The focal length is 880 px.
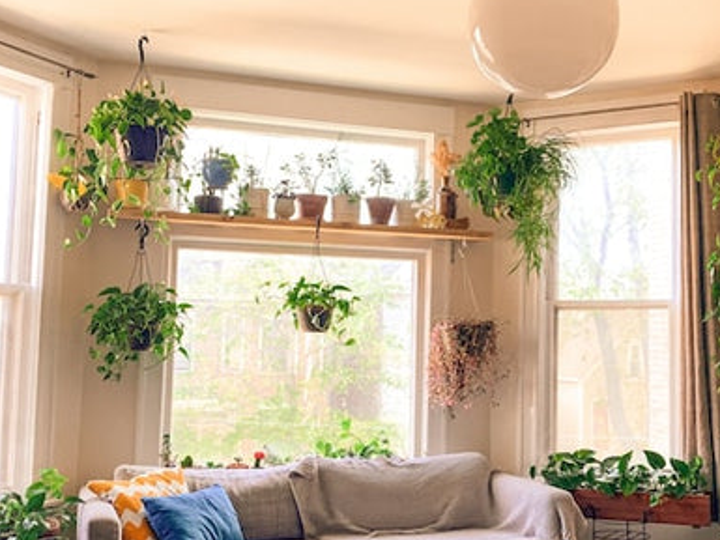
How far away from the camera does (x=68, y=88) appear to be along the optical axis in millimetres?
4248

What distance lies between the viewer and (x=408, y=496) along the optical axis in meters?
4.05

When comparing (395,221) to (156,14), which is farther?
(395,221)

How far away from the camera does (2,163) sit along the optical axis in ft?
13.4

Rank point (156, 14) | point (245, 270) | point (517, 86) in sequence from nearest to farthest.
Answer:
1. point (517, 86)
2. point (156, 14)
3. point (245, 270)

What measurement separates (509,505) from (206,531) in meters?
1.39

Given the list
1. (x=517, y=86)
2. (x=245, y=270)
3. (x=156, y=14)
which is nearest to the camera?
(x=517, y=86)

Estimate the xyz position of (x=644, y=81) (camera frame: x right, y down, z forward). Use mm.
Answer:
(1426, -948, 4394)

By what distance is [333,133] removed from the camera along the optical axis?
15.5 feet

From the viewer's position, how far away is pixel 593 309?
4.48 metres

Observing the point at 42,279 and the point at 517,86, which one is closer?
the point at 517,86

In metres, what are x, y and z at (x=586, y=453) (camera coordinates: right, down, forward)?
(1.11, 0.90, 4.21)

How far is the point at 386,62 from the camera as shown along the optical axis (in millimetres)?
4252

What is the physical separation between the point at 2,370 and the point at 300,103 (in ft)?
6.23

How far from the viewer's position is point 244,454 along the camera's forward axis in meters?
4.37

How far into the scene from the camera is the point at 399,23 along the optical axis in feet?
12.4

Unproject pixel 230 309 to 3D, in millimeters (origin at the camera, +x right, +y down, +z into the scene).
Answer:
(-638, 199, 4473)

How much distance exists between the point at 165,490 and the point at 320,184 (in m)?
1.75

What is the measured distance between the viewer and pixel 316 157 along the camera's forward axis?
4675mm

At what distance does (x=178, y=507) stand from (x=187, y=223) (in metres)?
1.43

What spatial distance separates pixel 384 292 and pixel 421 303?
8.3 inches

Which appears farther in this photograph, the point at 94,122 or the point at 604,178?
the point at 604,178

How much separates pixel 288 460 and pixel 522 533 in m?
1.24
